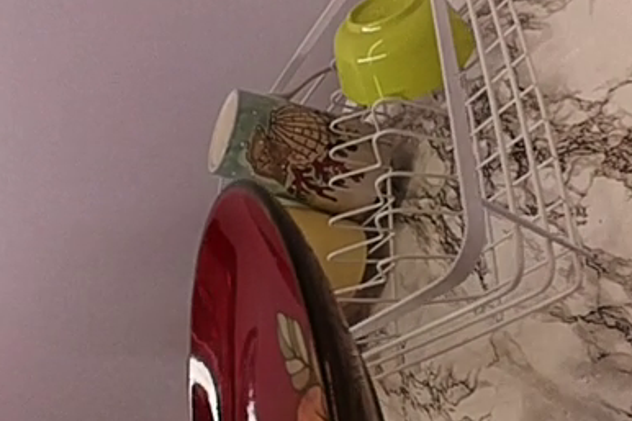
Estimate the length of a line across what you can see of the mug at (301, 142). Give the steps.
Physical size ≈ 7.7 cm
Endpoints: (285, 196), (313, 108)
Size in pixels = √((313 − 285)² + (196 − 108)²) = 92 px
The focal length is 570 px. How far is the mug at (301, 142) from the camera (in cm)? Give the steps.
Distance = focal length × physical size ÷ size in pixels = 570 × 7.7 ÷ 92 = 47.7 cm
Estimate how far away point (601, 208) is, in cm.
30.5
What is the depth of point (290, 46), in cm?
71.9
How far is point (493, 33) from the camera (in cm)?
44.8
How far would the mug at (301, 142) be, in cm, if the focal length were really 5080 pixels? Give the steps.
Distance = focal length × physical size ÷ size in pixels = 5080 × 7.7 ÷ 92 = 425.2 cm
